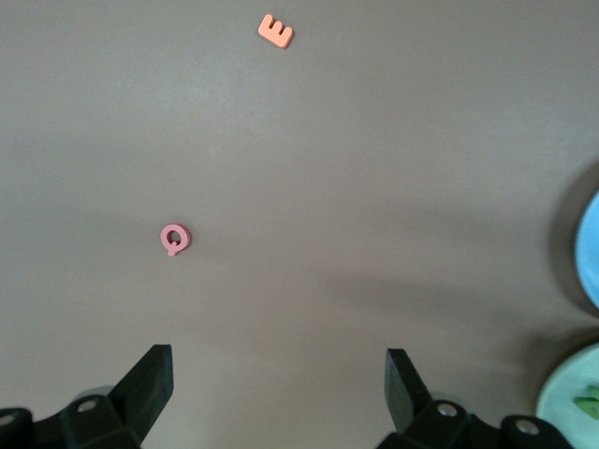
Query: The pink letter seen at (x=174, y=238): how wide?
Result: 3.5 cm.
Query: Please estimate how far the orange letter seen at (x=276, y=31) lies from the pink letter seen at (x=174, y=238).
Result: 25.2 cm.
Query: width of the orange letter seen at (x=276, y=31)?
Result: 2.2 cm.
